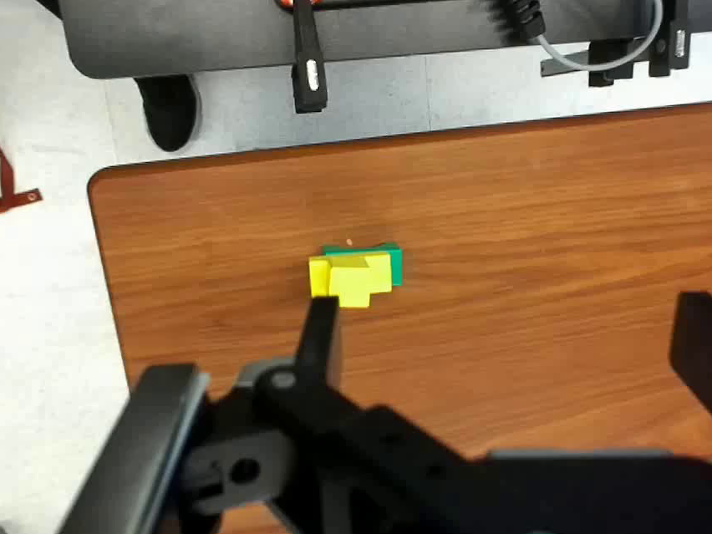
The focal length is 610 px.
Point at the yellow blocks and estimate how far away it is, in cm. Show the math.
Location: (353, 280)
Edge pixels: (310, 283), (391, 279)
Size in pixels = √((391 − 310)² + (283 − 279)²) = 81 px
Actual size ≈ 6.4 cm
Depth = focal length × actual size / size in pixels = 610 × 6.4 / 81 = 48.2 cm
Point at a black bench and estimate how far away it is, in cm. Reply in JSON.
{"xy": [165, 20], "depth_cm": 45.3}
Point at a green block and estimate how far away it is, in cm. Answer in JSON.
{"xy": [397, 267], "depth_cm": 49.1}
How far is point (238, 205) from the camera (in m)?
0.48
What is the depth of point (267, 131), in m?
1.19
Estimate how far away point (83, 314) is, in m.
1.22
